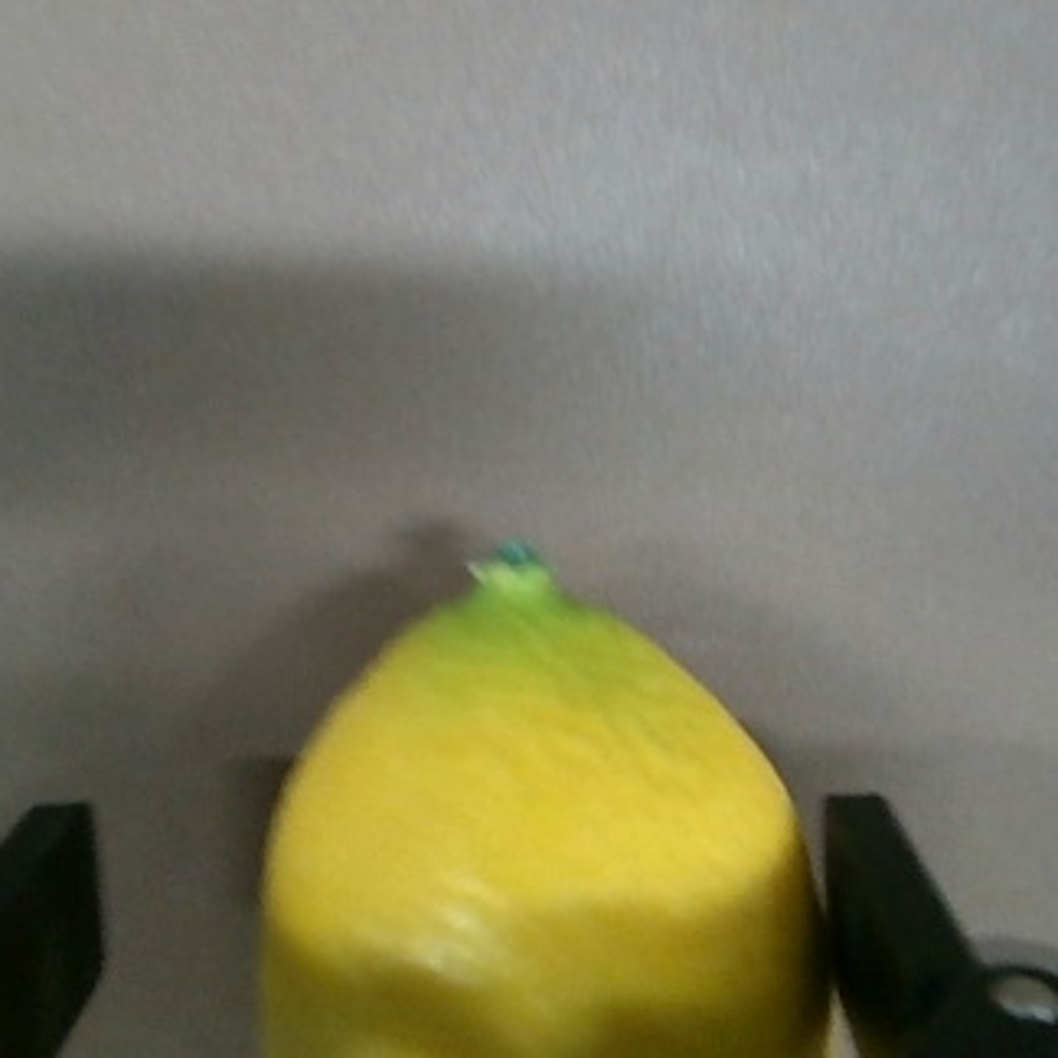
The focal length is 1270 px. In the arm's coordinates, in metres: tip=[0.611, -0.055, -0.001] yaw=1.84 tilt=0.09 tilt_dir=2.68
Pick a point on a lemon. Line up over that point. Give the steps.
Lemon: at (540, 883)
Spot straight below the gripper: (463, 821)
Offset right in the picture ≈ 0.007 m
Offset up in the picture ≈ 0.014 m, after correcting for the viewing angle (in raw pixels, the point is below the landing spot)
Picture right, in the arm's axes = (cos(yaw), sin(yaw)) = (cos(1.84), sin(1.84)) = (-0.266, 0.964)
Picture up, in the arm's axes = (-sin(yaw), cos(yaw)) = (-0.964, -0.266)
Move = offset right × picture right + offset up × picture up = 0.007 × (-0.266, 0.964) + 0.014 × (-0.964, -0.266) = (-0.015, 0.003) m
Goal = tip + move = (0.611, -0.055) + (-0.015, 0.003) = (0.596, -0.052) m
Length of the move = √((-0.015)² + 0.003²) = 0.015 m
Lined up before moving (within 0.02 m)? 0.015 < 0.02, so yes
